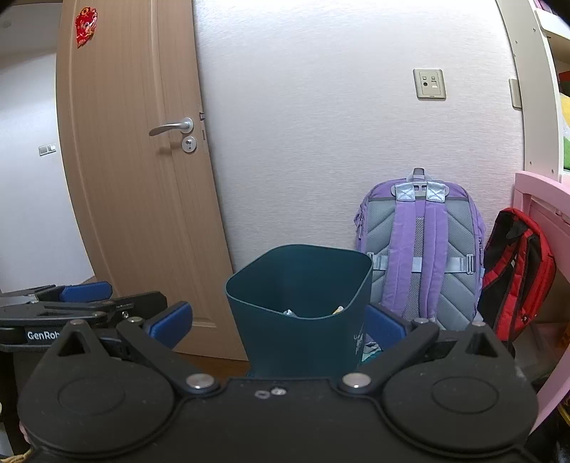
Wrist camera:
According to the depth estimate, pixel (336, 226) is 798 mm from the camera.
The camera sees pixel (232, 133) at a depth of 805 mm.
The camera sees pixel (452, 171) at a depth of 587 mm.
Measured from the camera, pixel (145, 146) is 782 mm away.
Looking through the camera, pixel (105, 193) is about 881 mm away.
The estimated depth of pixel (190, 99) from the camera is 704 mm.
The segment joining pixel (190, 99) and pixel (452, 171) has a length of 792 mm.
